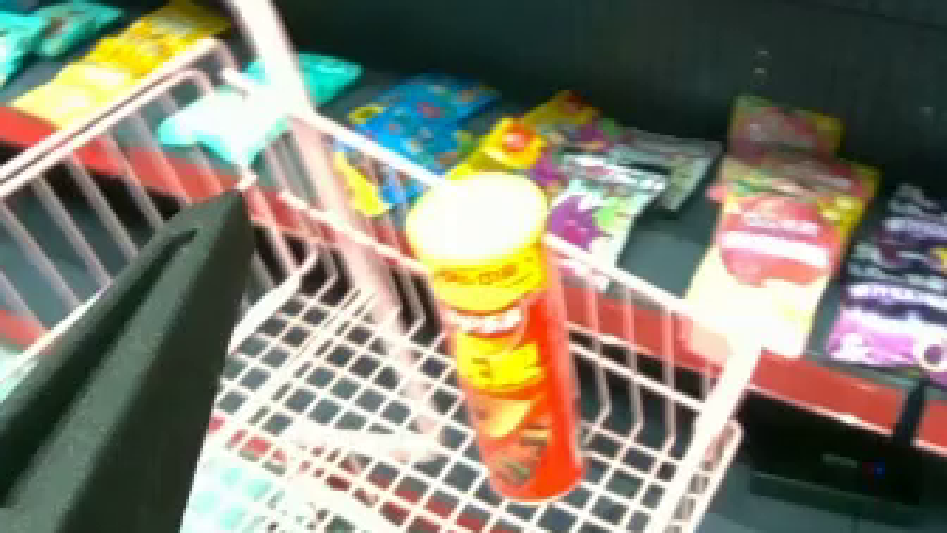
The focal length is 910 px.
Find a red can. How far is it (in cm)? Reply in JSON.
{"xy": [503, 356], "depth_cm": 46.7}
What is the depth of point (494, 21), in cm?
99.6
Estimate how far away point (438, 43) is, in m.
1.047
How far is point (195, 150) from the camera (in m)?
0.917
